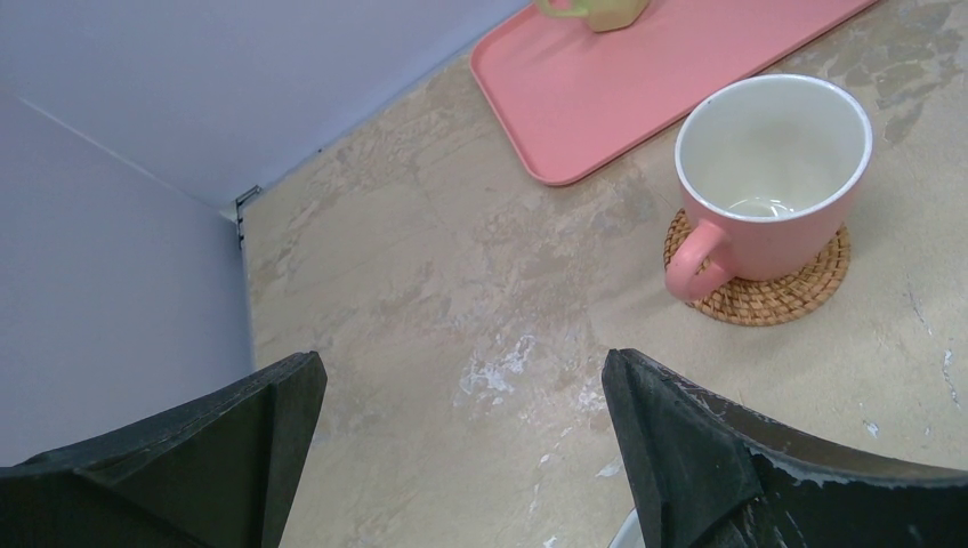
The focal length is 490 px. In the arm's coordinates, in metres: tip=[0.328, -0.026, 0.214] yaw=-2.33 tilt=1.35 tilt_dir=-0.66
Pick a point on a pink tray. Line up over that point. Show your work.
Pink tray: at (586, 90)
Going straight down, the gripper lands at: (614, 456)
Offset right in the image ≈ 0.016 m (measured parallel to the ground, though from here the point appears left of the landing spot)
Offset up in the image ≈ 0.302 m
Image right, in the arm's axes = (cos(yaw), sin(yaw)) = (cos(-2.33), sin(-2.33)) = (-0.688, -0.725)
Image up, in the arm's axes = (-sin(yaw), cos(yaw)) = (0.725, -0.688)
Move = offset right * image right + offset up * image up = 0.016 * (-0.688, -0.725) + 0.302 * (0.725, -0.688) = (0.208, -0.219) m
New position = tip + move = (0.328, -0.026) + (0.208, -0.219) = (0.536, -0.245) m
Length of the move = sqrt(0.208^2 + (-0.219)^2) = 0.302 m
Lined up before the move (within 0.02 m)? 0.302 >= 0.02, so no
